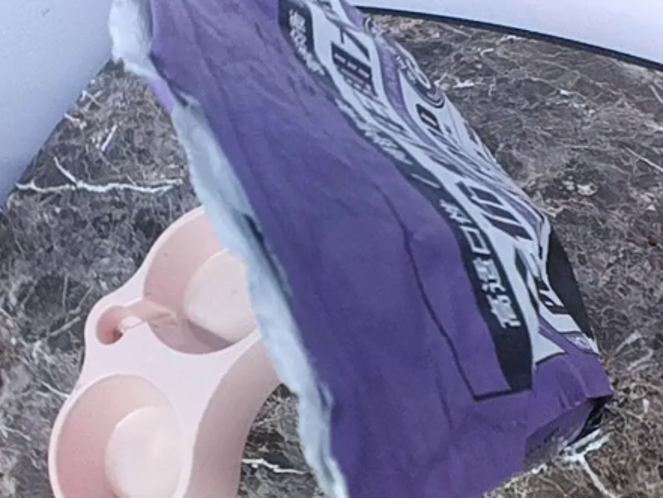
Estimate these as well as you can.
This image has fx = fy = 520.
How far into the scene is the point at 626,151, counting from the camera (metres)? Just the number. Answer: 0.388
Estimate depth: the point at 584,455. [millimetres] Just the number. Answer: 292
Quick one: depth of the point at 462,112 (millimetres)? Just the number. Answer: 452
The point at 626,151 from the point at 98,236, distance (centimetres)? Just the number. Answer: 51.5
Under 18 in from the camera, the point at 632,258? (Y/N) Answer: Y
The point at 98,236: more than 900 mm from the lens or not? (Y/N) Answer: N
